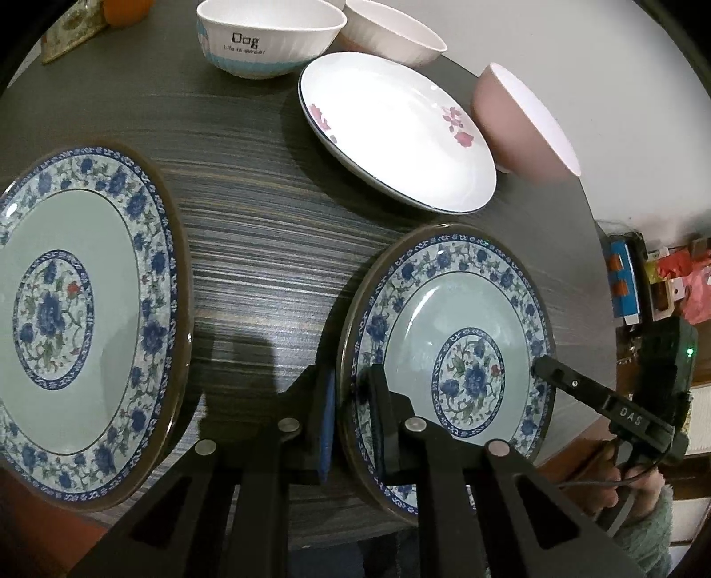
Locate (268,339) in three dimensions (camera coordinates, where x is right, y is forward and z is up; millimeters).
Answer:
(-41, 127, -19)

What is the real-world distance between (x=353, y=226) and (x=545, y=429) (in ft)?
0.714

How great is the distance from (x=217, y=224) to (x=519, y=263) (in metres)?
0.211

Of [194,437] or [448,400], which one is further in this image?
[448,400]

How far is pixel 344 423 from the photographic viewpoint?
0.372ft

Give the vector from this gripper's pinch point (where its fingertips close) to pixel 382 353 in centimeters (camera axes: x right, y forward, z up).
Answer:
(1.5, 1.0, 0.7)

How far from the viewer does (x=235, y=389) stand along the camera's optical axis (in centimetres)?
11.6

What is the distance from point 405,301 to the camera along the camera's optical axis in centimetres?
15.1

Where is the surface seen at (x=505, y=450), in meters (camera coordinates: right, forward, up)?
(0.045, 0.063, -0.045)

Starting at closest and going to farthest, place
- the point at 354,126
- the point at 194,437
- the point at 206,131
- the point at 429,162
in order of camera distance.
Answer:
the point at 194,437 → the point at 206,131 → the point at 354,126 → the point at 429,162

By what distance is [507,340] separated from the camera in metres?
0.183

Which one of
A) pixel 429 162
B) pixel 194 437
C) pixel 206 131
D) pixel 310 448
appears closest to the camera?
pixel 310 448

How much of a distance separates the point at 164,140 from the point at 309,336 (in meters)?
0.153

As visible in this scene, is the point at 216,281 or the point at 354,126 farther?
the point at 354,126

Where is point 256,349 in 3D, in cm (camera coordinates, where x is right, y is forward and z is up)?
(-4.7, 12.4, -2.4)

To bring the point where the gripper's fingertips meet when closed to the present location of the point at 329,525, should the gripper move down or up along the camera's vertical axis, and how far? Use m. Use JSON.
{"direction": "down", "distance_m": 0.094}

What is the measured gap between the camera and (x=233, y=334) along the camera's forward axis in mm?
121

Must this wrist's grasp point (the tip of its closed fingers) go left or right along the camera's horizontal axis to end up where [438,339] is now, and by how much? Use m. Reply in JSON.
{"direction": "right", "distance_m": 0.051}

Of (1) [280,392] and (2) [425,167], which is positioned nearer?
(1) [280,392]

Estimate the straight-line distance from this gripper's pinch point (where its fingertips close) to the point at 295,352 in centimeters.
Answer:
3.0

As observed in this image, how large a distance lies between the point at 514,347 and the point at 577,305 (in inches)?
8.10

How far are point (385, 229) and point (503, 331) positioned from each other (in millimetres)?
115

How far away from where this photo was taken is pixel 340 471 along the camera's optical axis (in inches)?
4.98

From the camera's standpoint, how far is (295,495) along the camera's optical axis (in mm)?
115

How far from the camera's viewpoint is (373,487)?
110 mm

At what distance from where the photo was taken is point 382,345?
5.54 inches

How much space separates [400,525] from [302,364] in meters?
0.127
